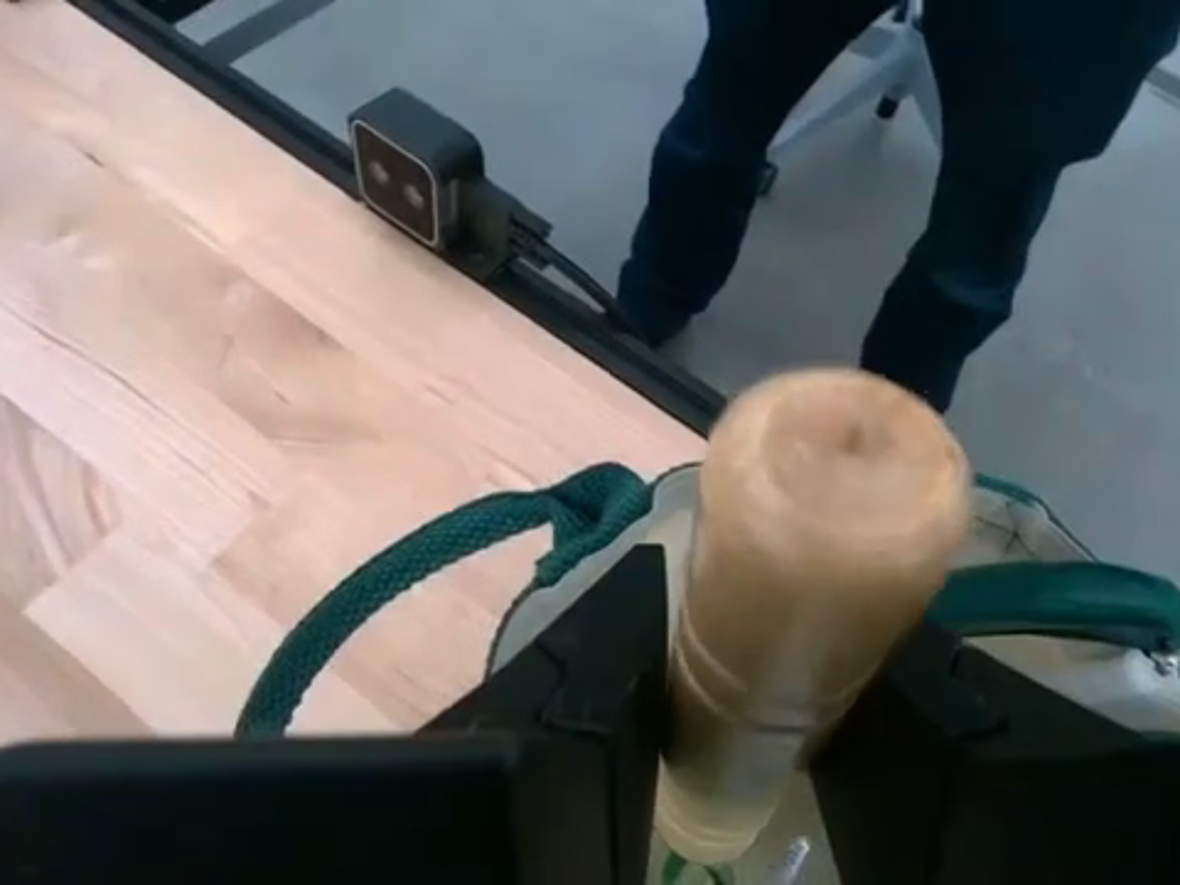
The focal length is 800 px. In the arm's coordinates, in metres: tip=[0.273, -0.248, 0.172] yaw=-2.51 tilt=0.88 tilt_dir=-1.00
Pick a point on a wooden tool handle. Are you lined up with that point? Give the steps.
Wooden tool handle: pixel (810, 576)
Where the gripper would land, going straight down: (729, 588)
Gap right in the image ≈ -0.002 m
Gap up in the image ≈ -0.018 m
Image right, in the arm's axes = (cos(yaw), sin(yaw)) = (cos(-2.51), sin(-2.51)) = (-0.807, -0.590)
Image up, in the arm's axes = (-sin(yaw), cos(yaw)) = (0.590, -0.807)
Move = gap right × image right + gap up × image up = -0.002 × (-0.807, -0.590) + (-0.018) × (0.590, -0.807) = (-0.009, 0.016) m
Goal = tip + move = (0.273, -0.248) + (-0.009, 0.016) = (0.264, -0.232) m
Distance to move = √((-0.009)² + 0.016²) = 0.018 m
Lined up (within 0.02 m)? 0.018 < 0.02, so yes
